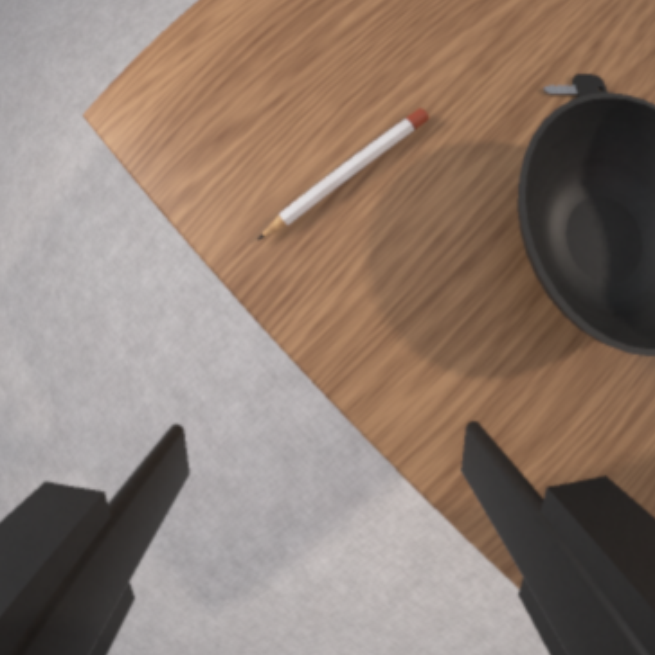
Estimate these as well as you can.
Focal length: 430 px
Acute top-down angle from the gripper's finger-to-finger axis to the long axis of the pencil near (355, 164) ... 36°
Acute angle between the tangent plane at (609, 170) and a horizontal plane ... 41°
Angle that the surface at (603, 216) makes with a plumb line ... 90°
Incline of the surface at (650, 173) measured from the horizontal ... 51°
